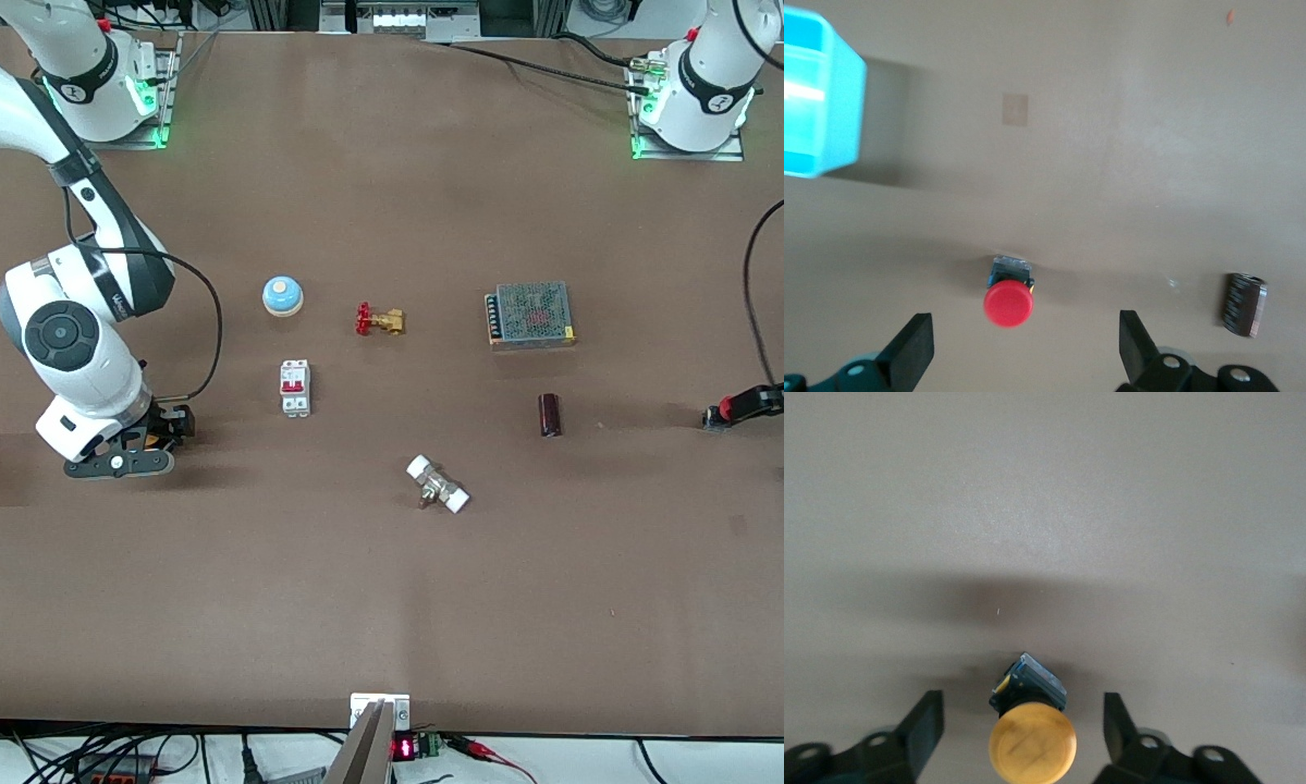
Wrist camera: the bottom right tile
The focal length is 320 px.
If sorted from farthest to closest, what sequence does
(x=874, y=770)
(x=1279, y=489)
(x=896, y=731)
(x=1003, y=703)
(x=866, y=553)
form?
(x=1279, y=489) > (x=866, y=553) > (x=1003, y=703) > (x=896, y=731) > (x=874, y=770)

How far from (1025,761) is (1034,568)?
115mm

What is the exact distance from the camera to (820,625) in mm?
199

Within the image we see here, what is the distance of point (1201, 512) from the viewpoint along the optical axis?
0.216 meters

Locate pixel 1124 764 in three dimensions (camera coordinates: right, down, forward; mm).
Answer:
(24, 54, 97)

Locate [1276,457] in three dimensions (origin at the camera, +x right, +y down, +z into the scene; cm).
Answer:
(15.9, -9.1, 21.7)

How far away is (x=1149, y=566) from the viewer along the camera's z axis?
0.215 metres

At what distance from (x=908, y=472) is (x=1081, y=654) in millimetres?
162

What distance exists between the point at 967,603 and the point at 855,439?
0.397ft

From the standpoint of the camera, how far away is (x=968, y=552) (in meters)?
0.204

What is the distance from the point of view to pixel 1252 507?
21.9 cm

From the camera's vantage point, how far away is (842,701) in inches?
8.03

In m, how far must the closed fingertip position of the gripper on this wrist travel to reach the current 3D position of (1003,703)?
0.020

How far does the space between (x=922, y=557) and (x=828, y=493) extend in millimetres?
68

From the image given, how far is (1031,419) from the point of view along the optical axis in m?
0.201

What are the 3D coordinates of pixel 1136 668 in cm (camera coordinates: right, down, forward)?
(6.2, 5.5, 22.0)

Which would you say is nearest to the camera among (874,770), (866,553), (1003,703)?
(874,770)

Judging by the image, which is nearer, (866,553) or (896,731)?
(896,731)

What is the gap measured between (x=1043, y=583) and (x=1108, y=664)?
0.073 meters

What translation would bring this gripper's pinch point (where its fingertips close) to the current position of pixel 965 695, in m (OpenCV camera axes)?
(-0.043, 0.011, 0.047)

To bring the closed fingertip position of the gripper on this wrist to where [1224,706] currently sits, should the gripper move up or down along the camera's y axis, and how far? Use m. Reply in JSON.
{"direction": "down", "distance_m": 0.026}

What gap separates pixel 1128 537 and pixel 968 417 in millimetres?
128

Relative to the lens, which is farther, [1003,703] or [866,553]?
[866,553]

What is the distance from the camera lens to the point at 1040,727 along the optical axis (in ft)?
0.437

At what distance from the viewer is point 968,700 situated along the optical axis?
0.211 m

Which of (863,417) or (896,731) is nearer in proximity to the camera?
(896,731)

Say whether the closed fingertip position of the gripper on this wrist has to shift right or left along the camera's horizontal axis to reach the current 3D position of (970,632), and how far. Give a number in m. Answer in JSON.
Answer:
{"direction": "left", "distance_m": 0.039}
